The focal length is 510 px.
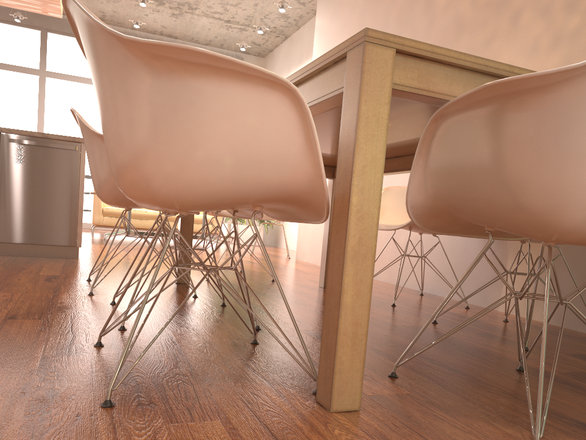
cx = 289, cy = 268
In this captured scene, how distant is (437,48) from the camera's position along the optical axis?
1.10m

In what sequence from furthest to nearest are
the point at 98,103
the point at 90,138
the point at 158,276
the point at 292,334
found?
the point at 158,276, the point at 90,138, the point at 292,334, the point at 98,103

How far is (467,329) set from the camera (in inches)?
88.9

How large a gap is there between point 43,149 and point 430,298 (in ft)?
9.48

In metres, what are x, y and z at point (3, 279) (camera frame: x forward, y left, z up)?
(2.56, 1.45, -0.05)

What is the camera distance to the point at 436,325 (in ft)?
7.48

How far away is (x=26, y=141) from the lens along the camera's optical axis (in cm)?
357

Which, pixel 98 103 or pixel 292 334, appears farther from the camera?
pixel 292 334

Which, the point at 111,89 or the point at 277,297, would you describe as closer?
the point at 111,89

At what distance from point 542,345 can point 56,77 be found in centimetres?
887

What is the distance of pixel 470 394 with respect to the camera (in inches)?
51.8

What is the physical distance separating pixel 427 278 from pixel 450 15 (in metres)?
1.79

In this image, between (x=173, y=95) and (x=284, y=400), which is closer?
(x=173, y=95)

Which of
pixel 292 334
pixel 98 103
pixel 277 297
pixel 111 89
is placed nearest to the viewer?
pixel 111 89

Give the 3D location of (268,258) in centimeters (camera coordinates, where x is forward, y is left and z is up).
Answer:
(125, 5, 3)

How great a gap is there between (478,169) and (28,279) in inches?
92.2

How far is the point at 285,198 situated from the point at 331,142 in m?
1.22

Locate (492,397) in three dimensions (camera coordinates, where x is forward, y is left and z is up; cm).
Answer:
(130, -52, -33)

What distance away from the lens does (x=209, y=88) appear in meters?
1.02

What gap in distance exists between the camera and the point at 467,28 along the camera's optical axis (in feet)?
10.7

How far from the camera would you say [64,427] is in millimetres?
921

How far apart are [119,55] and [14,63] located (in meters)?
8.39

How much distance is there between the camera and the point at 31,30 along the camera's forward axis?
7.92 metres
